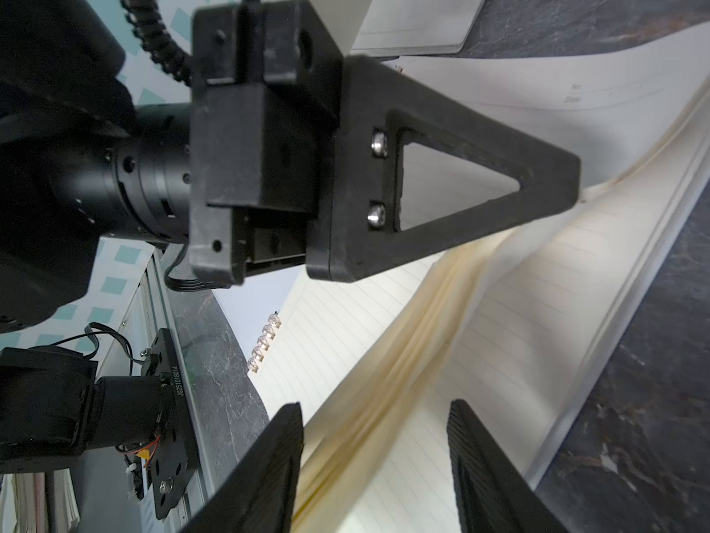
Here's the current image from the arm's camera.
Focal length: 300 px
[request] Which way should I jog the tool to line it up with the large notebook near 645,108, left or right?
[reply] I'd say right.
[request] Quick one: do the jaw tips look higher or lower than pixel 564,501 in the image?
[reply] The jaw tips are higher in the image.
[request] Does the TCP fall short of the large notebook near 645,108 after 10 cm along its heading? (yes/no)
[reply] no
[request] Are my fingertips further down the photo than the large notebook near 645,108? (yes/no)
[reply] Yes.
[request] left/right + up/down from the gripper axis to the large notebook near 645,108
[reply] Shift 11.3 cm right and 8.5 cm up.
